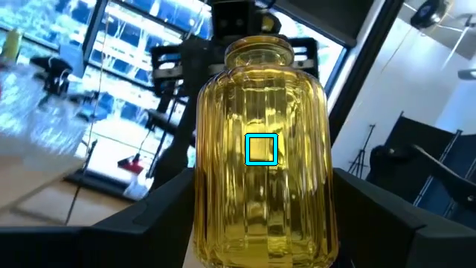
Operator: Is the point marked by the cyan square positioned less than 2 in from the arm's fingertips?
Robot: yep
